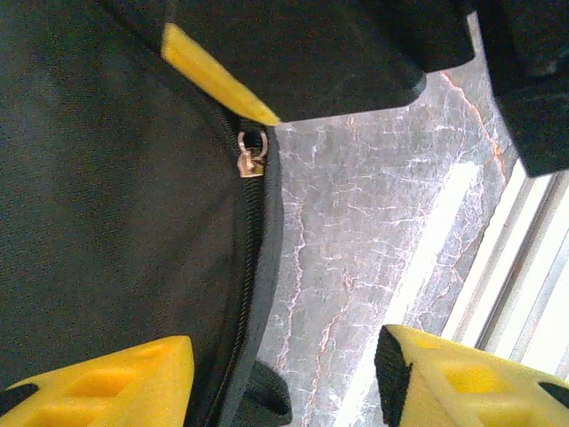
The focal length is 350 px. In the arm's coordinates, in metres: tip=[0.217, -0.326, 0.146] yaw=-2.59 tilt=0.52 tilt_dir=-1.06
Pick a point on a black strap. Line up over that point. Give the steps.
Black strap: pixel (265, 404)
Spot straight below the gripper: (282, 282)
Offset right in the picture ≈ -0.012 m
Offset up in the picture ≈ -0.075 m
Picture right, in the arm's axes = (cos(yaw), sin(yaw)) = (cos(-2.59), sin(-2.59)) = (-0.852, -0.524)
Picture up, in the arm's axes = (-sin(yaw), cos(yaw)) = (0.524, -0.852)
Move = offset right × picture right + offset up × picture up = -0.012 × (-0.852, -0.524) + (-0.075) × (0.524, -0.852) = (-0.029, 0.070) m
Target = tip + move = (0.217, -0.326) + (-0.029, 0.070) = (0.188, -0.256) m
Length of the move = √((-0.029)² + 0.070²) = 0.076 m
Lined up to begin with (within 0.02 m)? 0.076 ≥ 0.02, so no
